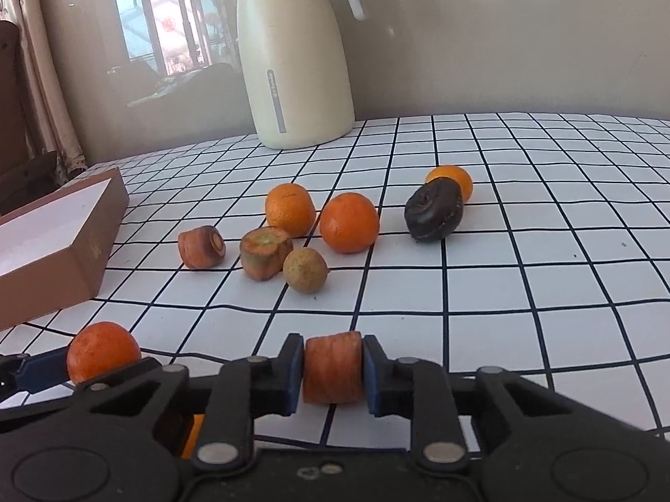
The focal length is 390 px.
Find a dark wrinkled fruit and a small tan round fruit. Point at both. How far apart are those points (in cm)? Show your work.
Dark wrinkled fruit: at (433, 209), depth ≈ 22.9 cm
Small tan round fruit: at (304, 269), depth ≈ 20.8 cm
Offset in the image plane ≈ 8.4 cm
Depth offset = 22.9 − 20.8 = 2.1 cm
Total distance = √(offset in the image plane² + depth offset²) = √(8.4² + 2.1²) = 8.7 cm
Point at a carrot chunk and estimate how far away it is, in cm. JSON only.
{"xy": [333, 367], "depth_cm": 13.3}
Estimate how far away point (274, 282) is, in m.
0.24
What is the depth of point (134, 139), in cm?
66.4
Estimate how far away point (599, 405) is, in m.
0.12
